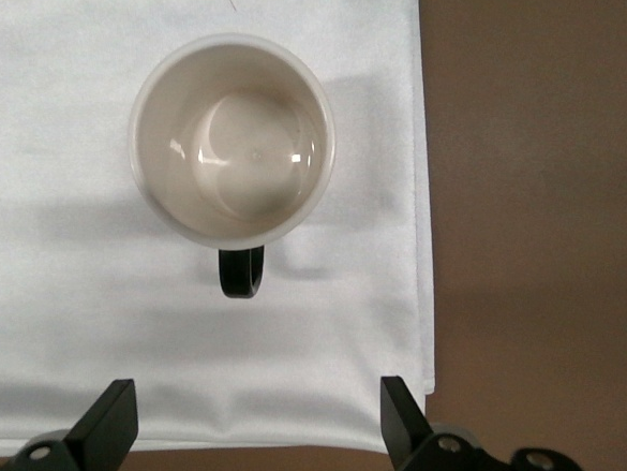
Query: Moving left or right — which one takes the gripper away from the cup @ (x=233, y=128)?
Result: right
Query: To get to the shiny white cloth @ (x=73, y=294), must the cup @ (x=233, y=128) move right or left in the picture?
Result: left
Query: Moving the shiny white cloth @ (x=73, y=294) toward the cup @ (x=233, y=128): up or down, as seen in the picture?
Result: up
